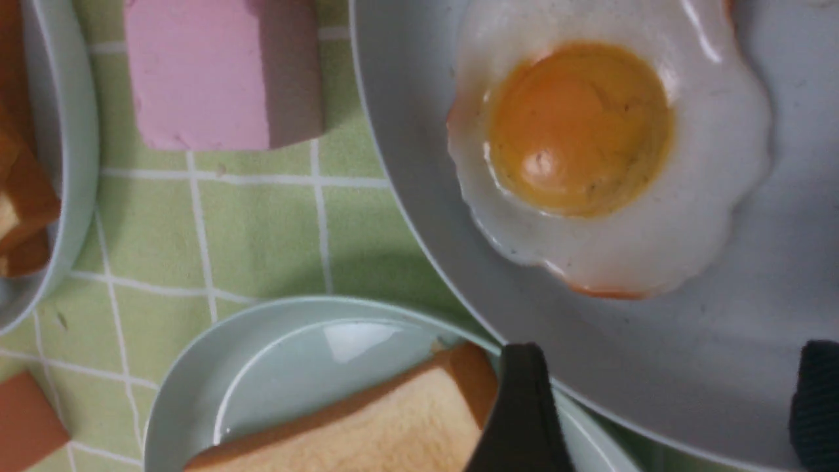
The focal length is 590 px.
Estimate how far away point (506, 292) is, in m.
0.144
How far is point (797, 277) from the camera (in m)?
0.128
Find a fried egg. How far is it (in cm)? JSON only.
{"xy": [610, 120], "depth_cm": 12.7}
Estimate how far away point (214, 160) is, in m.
0.187
